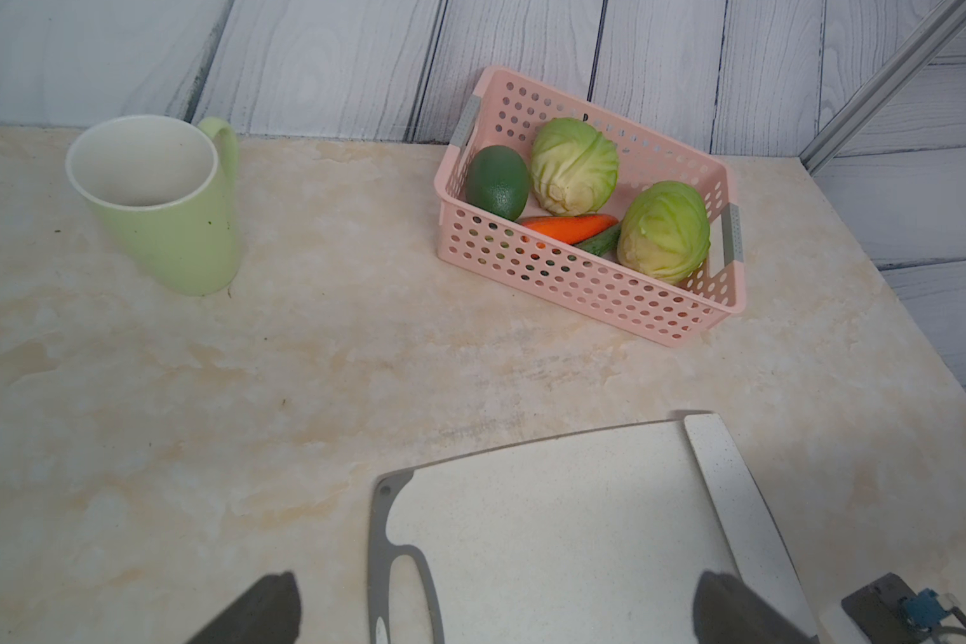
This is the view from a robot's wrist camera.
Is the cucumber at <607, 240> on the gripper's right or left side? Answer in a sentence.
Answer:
For the cucumber at <607, 240>, it's right.
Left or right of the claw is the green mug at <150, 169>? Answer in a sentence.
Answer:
It's left for the green mug.
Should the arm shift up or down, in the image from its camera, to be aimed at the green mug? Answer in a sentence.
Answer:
The gripper should go up.
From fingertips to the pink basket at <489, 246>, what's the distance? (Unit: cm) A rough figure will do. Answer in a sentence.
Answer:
The pink basket is 31 cm away.
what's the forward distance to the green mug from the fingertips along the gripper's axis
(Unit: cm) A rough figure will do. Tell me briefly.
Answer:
Something like 25 cm.
